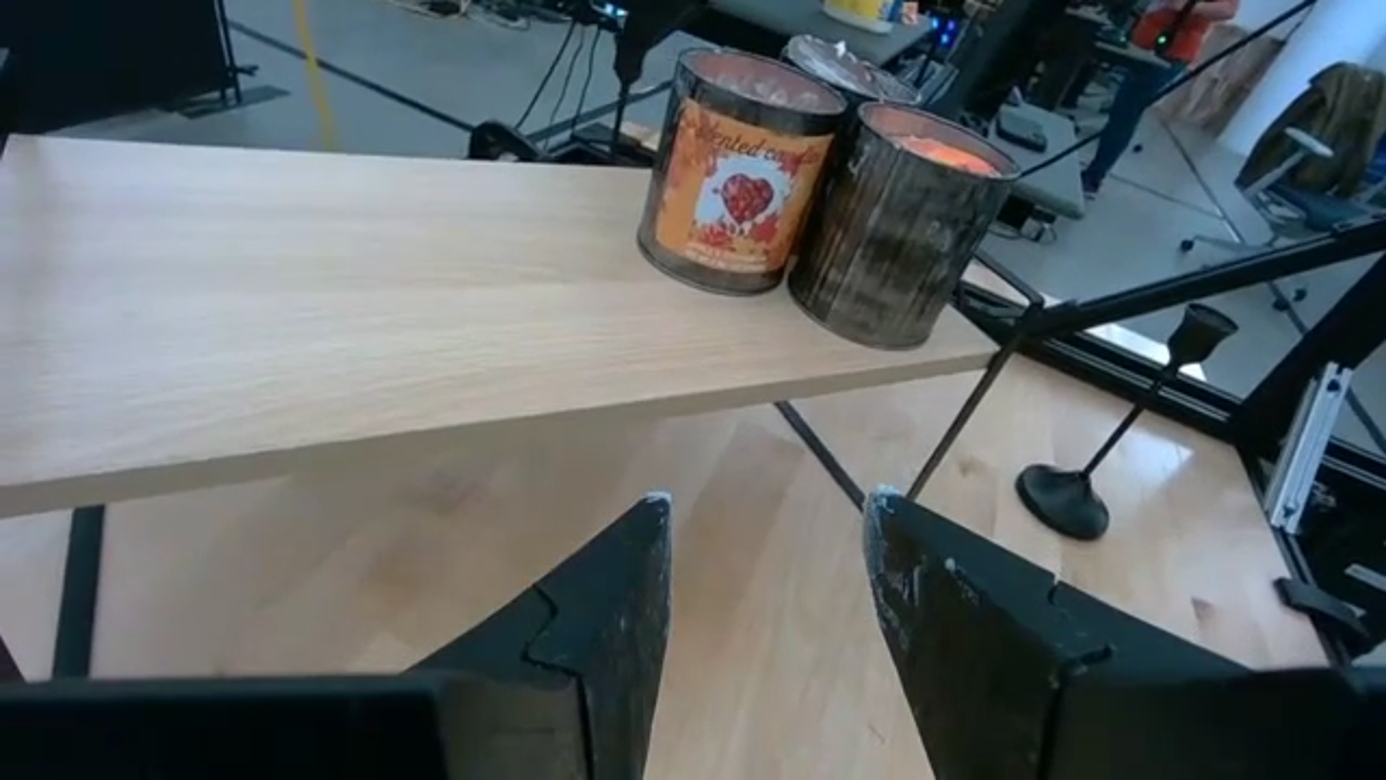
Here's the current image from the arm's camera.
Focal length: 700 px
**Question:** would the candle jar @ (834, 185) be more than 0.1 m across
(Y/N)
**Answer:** N.

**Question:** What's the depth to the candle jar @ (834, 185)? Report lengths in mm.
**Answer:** Estimated at 307 mm.

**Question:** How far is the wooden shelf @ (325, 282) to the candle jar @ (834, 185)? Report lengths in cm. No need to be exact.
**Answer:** 21 cm or so.

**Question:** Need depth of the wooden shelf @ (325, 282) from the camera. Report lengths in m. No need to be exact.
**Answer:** The wooden shelf @ (325, 282) sits about 0.26 m away.

